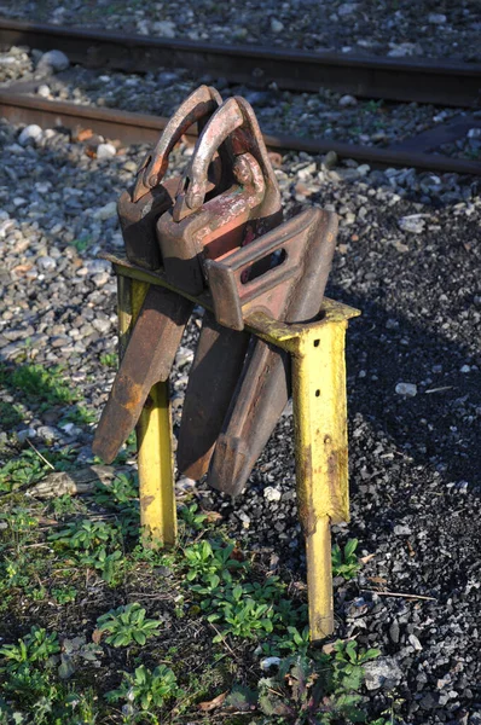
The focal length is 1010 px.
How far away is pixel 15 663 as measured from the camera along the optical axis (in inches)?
126

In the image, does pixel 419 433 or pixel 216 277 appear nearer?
pixel 216 277

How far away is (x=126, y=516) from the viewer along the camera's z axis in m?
3.89

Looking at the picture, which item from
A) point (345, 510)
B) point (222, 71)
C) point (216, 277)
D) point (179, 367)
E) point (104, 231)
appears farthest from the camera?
point (222, 71)

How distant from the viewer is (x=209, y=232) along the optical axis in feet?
8.96

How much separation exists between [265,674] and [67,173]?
4926mm

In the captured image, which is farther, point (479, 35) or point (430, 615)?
point (479, 35)

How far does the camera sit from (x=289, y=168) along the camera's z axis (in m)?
6.93

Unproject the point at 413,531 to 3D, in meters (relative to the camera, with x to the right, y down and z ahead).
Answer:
(0.64, 0.62, 3.71)

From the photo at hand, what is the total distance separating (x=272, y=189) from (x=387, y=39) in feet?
22.8

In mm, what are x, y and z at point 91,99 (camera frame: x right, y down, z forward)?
(-1284, -2260, 8680)

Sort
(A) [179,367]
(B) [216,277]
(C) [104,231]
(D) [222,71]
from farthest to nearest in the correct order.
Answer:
1. (D) [222,71]
2. (C) [104,231]
3. (A) [179,367]
4. (B) [216,277]

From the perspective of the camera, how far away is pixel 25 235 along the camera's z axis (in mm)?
6441

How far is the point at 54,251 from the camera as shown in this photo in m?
6.18

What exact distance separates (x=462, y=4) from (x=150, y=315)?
7.96 meters

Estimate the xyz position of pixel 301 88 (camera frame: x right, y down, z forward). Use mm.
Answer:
(505, -2265, 8352)

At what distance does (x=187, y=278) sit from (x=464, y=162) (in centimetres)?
410

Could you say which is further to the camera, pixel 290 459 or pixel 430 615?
pixel 290 459

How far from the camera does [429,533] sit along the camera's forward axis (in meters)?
3.69

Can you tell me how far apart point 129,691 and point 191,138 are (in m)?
5.09

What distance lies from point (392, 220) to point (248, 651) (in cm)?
352

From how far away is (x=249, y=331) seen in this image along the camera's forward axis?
108 inches

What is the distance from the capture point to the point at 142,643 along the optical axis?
324cm
